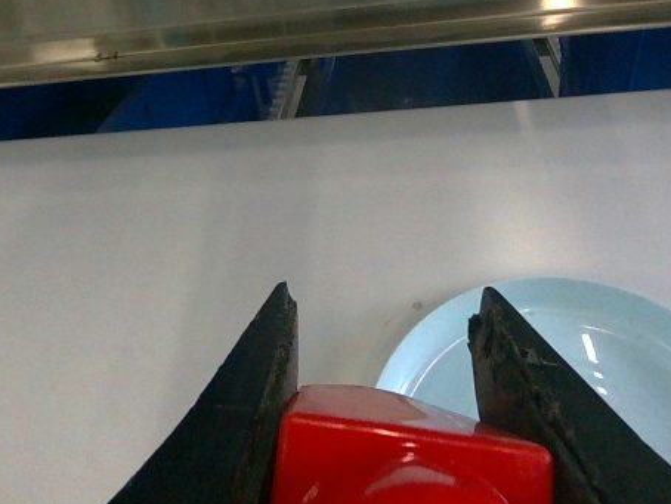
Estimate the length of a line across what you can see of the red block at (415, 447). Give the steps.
Actual size ≈ 3.2 cm
Edge pixels: (278, 447), (543, 447)
Size in pixels = 543 − 278 = 265 px
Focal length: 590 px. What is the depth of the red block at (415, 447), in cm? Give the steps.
Distance from the camera = focal length × actual size ÷ size in pixels = 590 × 3.2 ÷ 265 = 7.1 cm
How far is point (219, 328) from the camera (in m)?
0.349
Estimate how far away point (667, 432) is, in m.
0.265
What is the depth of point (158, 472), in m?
0.061
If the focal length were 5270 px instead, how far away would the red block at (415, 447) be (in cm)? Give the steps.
Distance from the camera = focal length × actual size ÷ size in pixels = 5270 × 3.2 ÷ 265 = 63.6 cm
